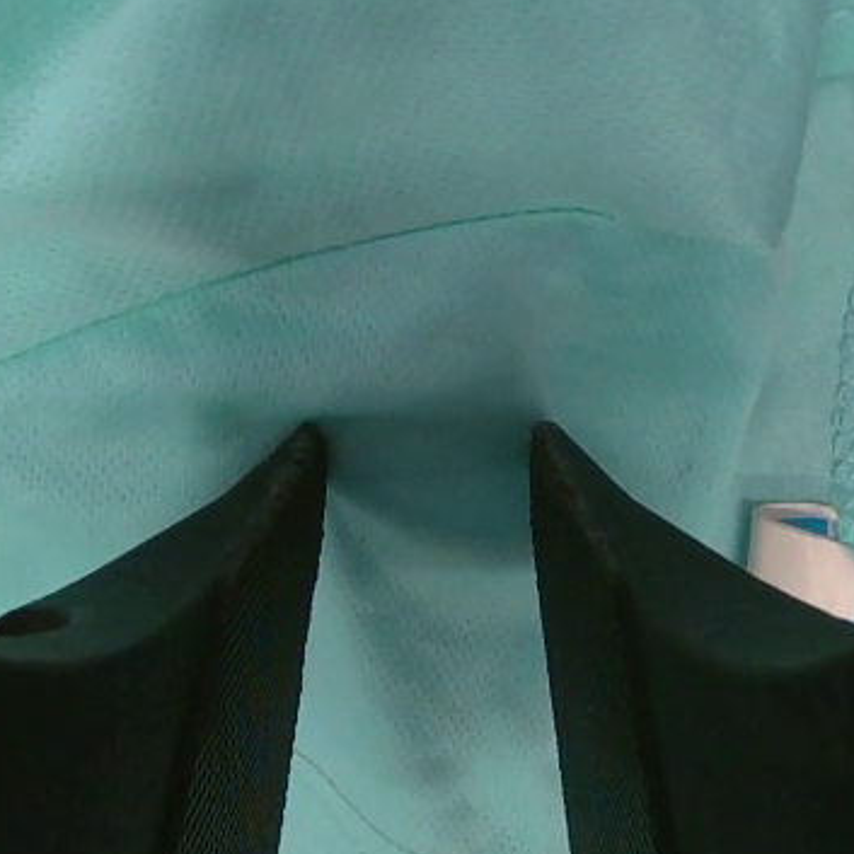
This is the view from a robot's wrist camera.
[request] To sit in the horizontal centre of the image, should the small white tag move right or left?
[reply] left
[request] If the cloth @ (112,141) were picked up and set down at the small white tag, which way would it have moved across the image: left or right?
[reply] right
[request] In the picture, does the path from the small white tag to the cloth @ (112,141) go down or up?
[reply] up
